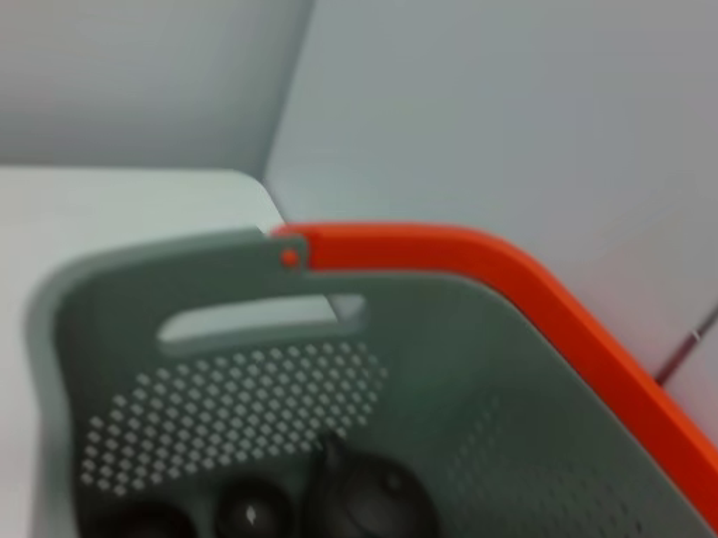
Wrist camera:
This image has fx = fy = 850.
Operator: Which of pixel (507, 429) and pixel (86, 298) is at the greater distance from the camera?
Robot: pixel (507, 429)
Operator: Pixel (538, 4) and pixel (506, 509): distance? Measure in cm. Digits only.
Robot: 28.5
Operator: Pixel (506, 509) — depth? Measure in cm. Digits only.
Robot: 48.4
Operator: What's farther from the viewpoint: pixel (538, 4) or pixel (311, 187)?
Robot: pixel (311, 187)
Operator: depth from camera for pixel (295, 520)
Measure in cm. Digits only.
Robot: 48.7
